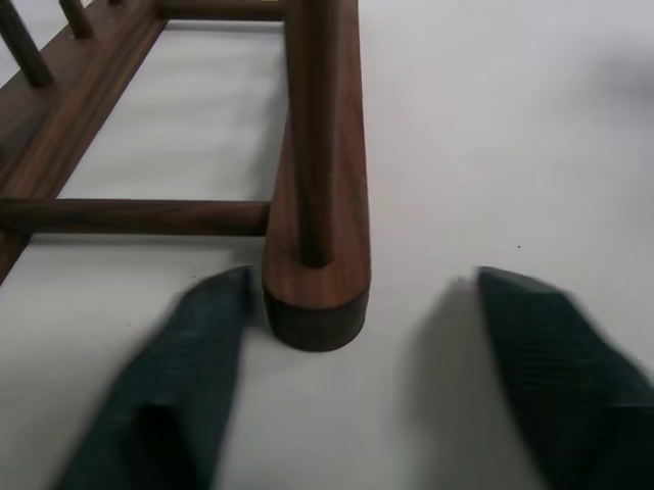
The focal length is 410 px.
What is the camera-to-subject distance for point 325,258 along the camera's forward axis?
83 mm

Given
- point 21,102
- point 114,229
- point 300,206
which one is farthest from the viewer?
point 21,102

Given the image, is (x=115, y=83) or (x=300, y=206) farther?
(x=115, y=83)

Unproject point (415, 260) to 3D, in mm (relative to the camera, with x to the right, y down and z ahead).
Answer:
(24, 4, 110)

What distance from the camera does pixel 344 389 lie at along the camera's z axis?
88 mm

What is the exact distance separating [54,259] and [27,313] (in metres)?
0.016

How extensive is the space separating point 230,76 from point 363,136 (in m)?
0.088

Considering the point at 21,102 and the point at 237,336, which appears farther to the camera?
the point at 21,102

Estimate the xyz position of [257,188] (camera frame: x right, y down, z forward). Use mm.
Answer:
(-22, -18, 125)

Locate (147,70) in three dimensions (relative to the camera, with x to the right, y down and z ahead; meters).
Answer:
(-0.078, -0.075, 0.171)

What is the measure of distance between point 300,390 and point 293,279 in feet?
0.082

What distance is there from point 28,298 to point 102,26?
12.7cm

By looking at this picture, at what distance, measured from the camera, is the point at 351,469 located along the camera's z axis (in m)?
0.076

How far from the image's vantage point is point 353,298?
8.0 cm

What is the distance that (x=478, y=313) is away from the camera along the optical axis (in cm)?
10.0

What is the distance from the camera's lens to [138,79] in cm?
16.7

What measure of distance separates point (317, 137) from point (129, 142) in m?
0.105

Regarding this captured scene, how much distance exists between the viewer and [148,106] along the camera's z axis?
15.3cm

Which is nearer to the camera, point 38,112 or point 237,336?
point 237,336

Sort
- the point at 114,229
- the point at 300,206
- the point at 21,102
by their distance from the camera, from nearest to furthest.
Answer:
1. the point at 300,206
2. the point at 114,229
3. the point at 21,102

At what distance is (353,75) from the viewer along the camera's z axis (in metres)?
0.134

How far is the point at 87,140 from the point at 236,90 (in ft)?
0.192

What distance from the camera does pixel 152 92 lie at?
0.161m
